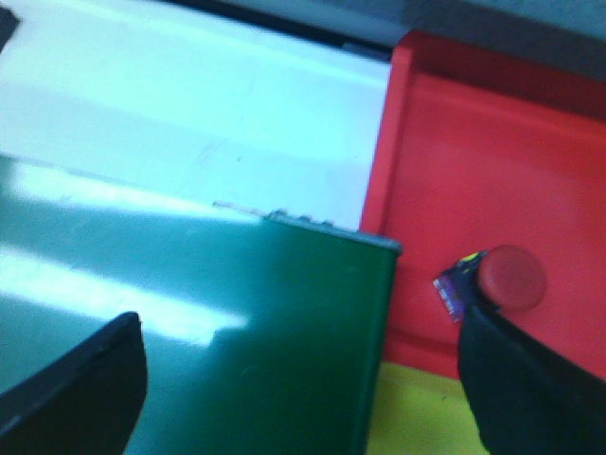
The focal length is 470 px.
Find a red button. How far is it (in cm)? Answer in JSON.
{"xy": [512, 279], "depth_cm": 26.3}
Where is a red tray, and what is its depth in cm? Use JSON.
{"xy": [490, 156], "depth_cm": 36.6}
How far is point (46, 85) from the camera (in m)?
0.34
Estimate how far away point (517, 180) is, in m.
0.36
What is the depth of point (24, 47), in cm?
35.0
